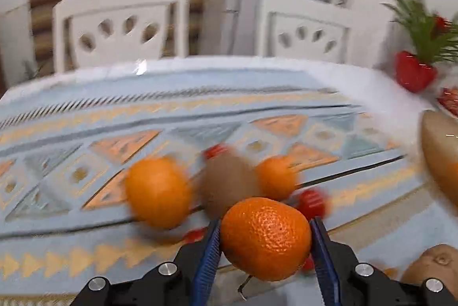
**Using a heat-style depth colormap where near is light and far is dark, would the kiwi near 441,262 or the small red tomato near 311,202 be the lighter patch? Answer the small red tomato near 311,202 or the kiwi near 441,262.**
the kiwi

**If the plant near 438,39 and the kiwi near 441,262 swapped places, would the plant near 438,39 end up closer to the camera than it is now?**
yes

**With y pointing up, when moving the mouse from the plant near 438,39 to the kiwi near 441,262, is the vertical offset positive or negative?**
negative

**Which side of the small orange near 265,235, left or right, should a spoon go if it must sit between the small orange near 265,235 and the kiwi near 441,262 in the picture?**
right

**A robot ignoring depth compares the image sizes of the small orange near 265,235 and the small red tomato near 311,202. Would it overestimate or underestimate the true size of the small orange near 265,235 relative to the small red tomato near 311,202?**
overestimate

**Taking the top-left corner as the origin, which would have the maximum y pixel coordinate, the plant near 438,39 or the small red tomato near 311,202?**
the small red tomato

